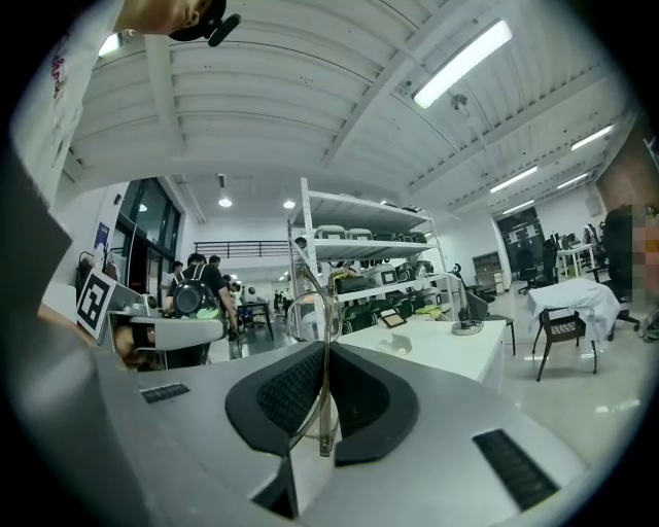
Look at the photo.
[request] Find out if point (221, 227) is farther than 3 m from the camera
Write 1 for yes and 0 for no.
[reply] 1
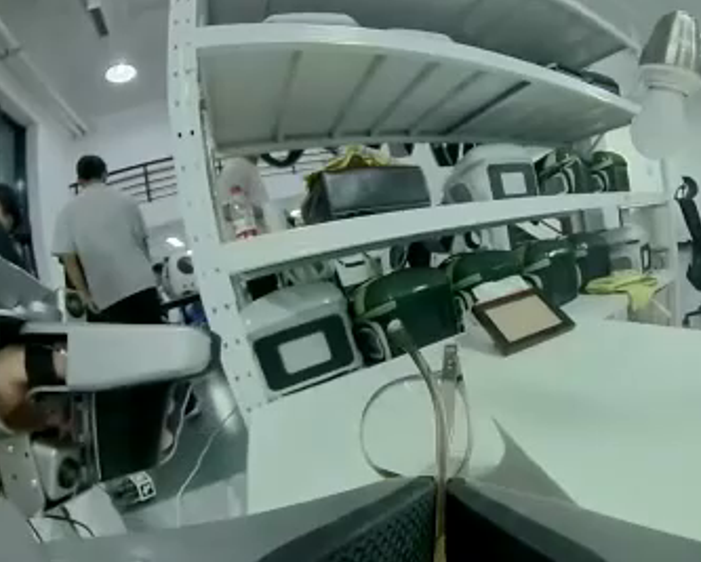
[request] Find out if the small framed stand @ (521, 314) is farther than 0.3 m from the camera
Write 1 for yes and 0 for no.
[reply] 1
